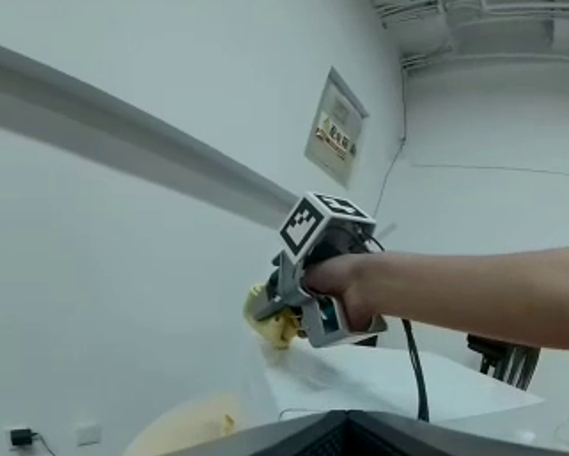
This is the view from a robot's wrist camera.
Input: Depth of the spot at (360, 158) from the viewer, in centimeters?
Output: 171
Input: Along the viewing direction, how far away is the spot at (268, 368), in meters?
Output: 0.30
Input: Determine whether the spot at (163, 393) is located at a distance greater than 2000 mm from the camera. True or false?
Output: False
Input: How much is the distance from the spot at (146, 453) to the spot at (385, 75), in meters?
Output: 2.34
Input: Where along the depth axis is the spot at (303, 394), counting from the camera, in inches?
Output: 9
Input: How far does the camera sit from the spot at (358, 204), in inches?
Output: 67
